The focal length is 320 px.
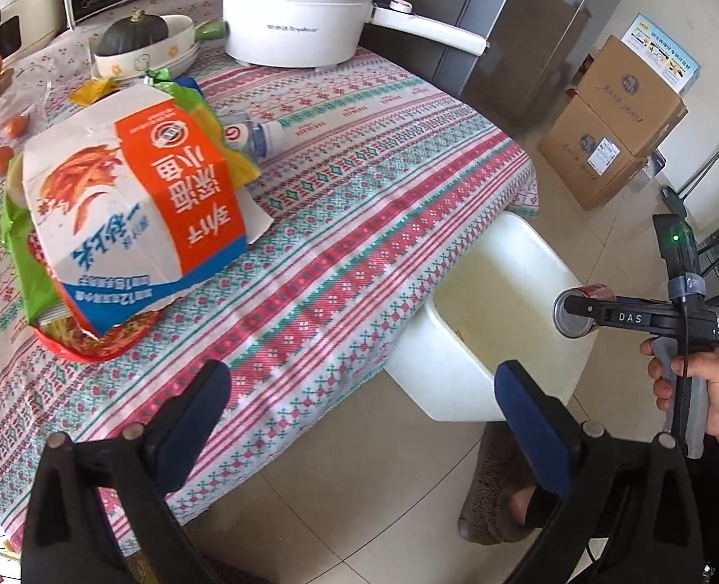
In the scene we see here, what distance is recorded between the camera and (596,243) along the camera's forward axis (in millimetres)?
854

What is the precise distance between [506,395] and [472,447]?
50.3 cm

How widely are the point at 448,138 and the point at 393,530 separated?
60.1 cm

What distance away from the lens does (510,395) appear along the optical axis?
0.307 feet

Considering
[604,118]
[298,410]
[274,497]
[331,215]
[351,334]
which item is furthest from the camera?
[604,118]

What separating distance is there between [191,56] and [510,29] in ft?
1.799

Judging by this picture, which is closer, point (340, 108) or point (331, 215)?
point (331, 215)

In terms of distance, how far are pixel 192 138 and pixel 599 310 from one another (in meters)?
0.325

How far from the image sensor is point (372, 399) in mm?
503

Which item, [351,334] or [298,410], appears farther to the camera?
[351,334]

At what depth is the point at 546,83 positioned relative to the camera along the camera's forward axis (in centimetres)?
71.0

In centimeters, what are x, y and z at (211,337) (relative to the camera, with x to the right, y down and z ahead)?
(-9.9, 3.2, 19.5)

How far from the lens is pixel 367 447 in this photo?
468 mm

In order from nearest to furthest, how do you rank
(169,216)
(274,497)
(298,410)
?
(169,216) < (298,410) < (274,497)

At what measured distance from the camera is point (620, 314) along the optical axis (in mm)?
190

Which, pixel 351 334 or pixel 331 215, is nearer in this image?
pixel 351 334

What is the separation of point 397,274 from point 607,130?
1.064 m

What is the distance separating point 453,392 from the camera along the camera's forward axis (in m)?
0.365

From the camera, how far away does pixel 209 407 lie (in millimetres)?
92

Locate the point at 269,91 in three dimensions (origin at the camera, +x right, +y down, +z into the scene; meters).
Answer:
(-0.113, -0.248, 0.325)

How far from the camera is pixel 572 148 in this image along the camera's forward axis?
0.861 m

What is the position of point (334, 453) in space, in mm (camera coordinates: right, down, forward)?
(-39, 257, 453)

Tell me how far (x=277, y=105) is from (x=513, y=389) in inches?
14.33
